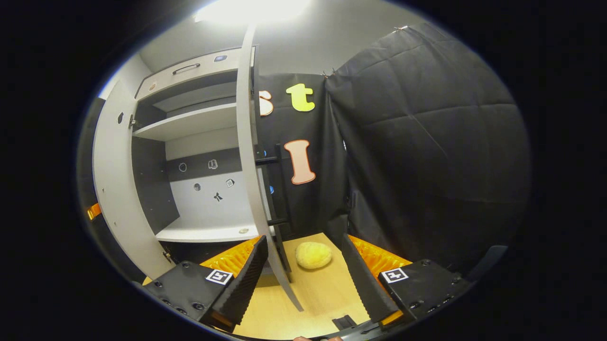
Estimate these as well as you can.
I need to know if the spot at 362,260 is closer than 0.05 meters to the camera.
no

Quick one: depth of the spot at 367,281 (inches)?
Approximately 2.6 inches.

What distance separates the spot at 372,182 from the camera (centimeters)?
Estimated at 88.7 centimeters.

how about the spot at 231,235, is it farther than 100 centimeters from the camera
no

